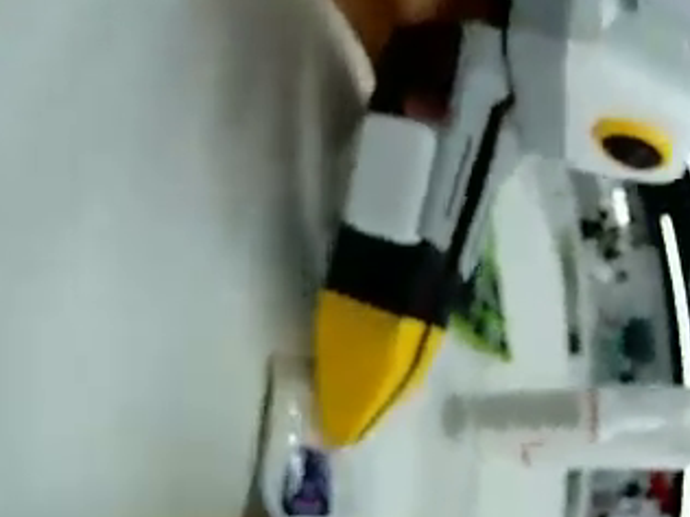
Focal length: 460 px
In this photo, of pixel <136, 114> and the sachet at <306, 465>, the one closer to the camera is pixel <136, 114>.
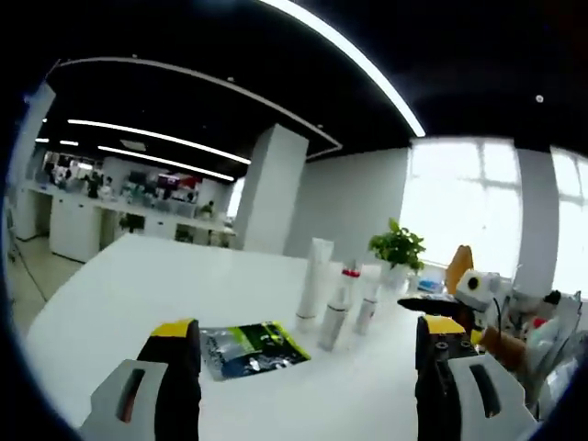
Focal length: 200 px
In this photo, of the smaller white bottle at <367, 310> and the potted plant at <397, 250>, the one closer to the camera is the smaller white bottle.
